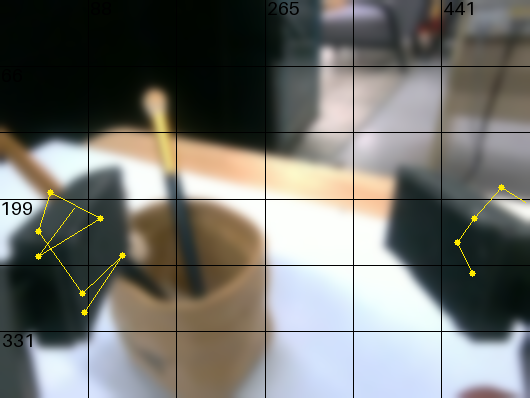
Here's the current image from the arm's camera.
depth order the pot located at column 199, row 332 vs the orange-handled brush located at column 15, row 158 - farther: The pot
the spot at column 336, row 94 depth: 9 feet
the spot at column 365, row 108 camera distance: 8 feet
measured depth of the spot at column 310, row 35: 6 feet
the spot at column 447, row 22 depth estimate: 11 feet
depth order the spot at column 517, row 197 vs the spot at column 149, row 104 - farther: The spot at column 517, row 197
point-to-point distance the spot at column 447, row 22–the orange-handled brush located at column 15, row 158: 13 feet
